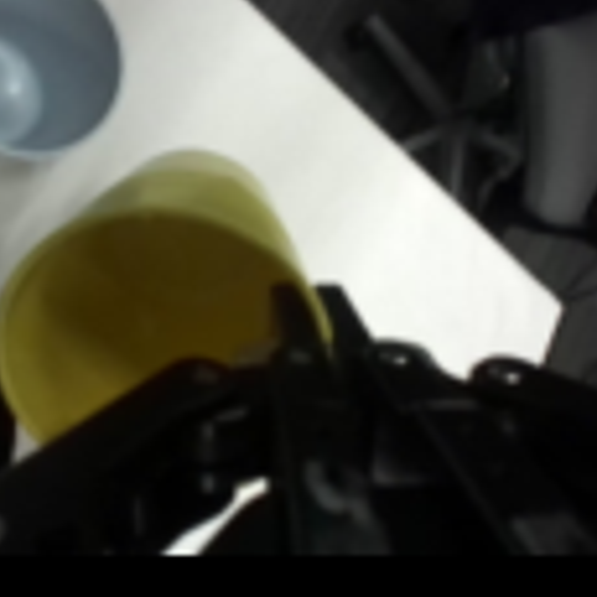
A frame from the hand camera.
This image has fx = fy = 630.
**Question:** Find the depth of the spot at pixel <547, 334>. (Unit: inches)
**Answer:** about 22.5 inches

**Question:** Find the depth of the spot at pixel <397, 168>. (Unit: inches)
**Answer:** about 17.8 inches

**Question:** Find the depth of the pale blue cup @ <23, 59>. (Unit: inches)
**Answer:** about 11.2 inches

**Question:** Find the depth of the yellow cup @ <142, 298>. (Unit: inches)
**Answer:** about 7.9 inches

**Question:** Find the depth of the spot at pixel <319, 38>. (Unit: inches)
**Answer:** about 45.1 inches

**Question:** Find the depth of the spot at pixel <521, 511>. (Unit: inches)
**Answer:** about 3.2 inches

